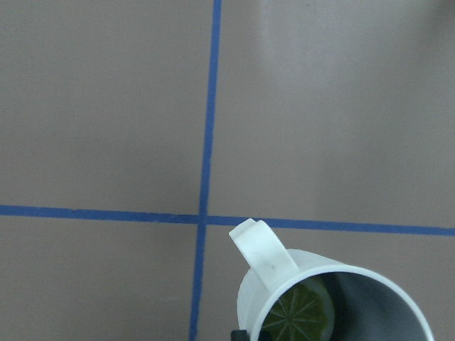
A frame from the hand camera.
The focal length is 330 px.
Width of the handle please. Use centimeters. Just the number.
2.1
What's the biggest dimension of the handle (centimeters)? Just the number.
3.8
